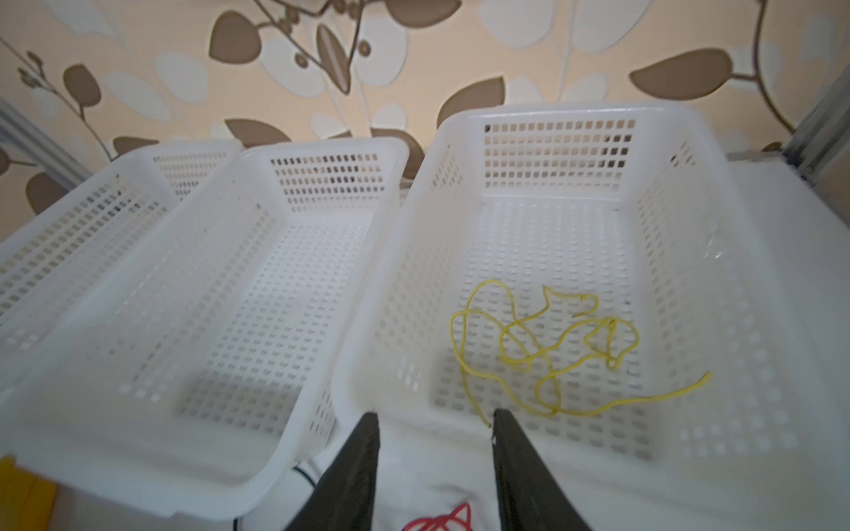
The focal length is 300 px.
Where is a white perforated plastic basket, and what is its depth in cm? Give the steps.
Location: (172, 406)
Opposite edges: (140, 508), (252, 148)
Size in the image = √((252 − 140)² + (508 − 148)²) = 377 px
Real size ≈ 37.2 cm
Depth = focal length × real size / size in the image = 300 × 37.2 / 377 = 29.6 cm
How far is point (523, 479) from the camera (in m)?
0.067
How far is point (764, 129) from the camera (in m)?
0.386
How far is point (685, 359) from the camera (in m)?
0.224
